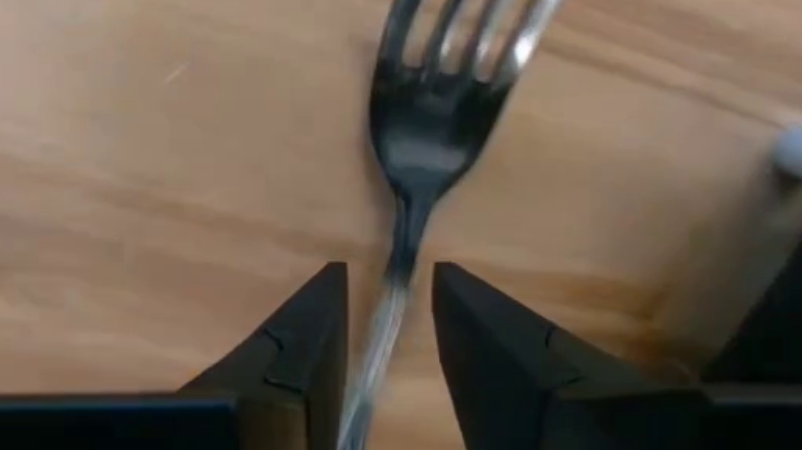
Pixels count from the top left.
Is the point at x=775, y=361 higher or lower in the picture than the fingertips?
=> Lower.
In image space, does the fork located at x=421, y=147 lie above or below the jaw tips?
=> Above.
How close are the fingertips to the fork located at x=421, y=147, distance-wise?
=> 1.1 inches.
